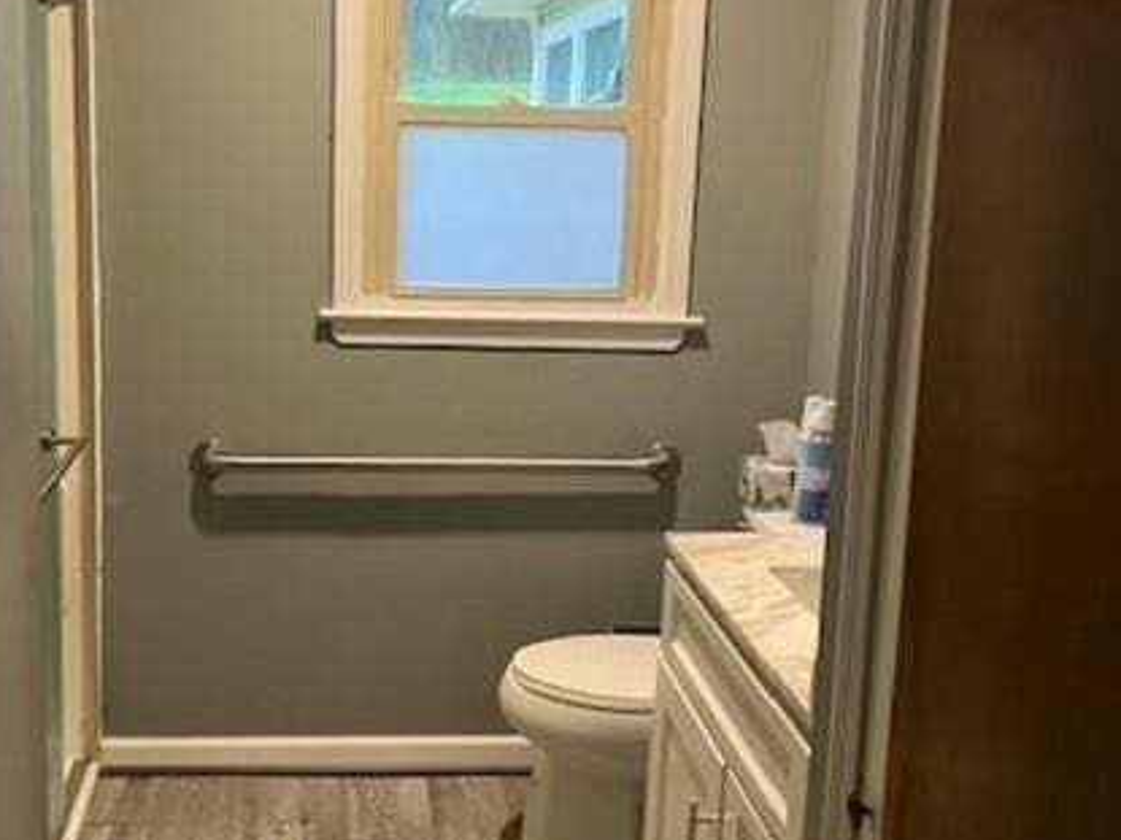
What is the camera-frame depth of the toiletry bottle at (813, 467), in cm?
262.7
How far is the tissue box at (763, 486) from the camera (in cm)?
298.4
